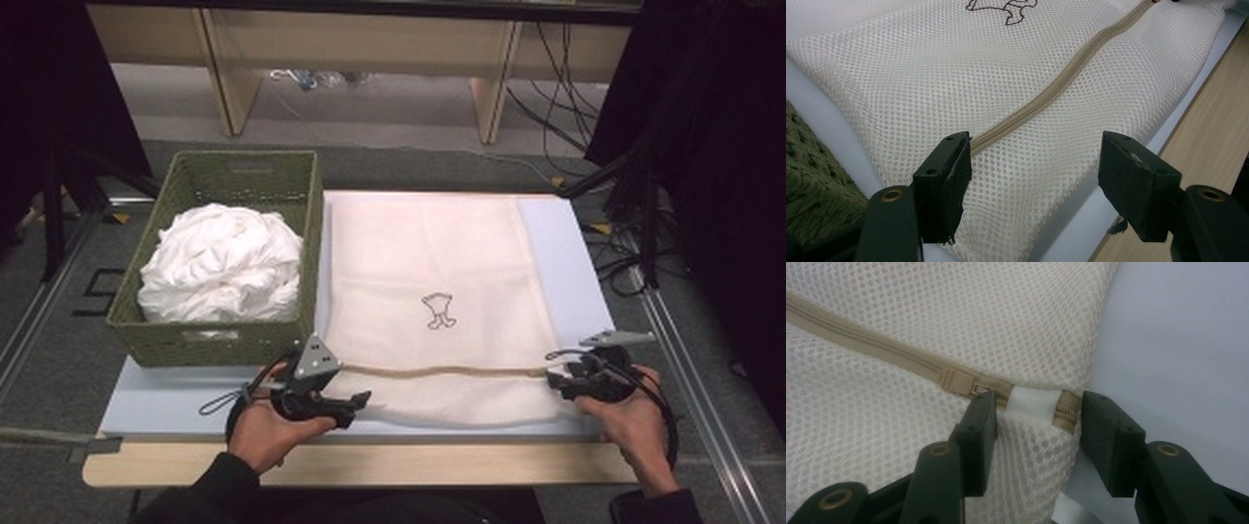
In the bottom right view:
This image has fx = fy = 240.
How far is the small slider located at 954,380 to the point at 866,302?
As the crow flies, the small slider located at 954,380 to the point at 866,302 is 9.0 centimeters.
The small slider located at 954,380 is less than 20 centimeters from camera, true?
Yes
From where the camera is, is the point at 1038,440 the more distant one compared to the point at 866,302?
No
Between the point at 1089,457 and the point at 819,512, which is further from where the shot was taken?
In this photo, of the point at 819,512 and the point at 1089,457, the more distant one is the point at 1089,457.
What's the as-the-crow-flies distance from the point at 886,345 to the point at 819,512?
In the real scene, the point at 886,345 and the point at 819,512 are separated by 11.6 centimeters, point to point.
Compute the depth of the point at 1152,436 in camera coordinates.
Relative to the camera, the point at 1152,436 sits at a depth of 12.6 centimeters.
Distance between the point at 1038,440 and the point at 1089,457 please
The distance of the point at 1038,440 from the point at 1089,457 is about 3.2 centimeters.
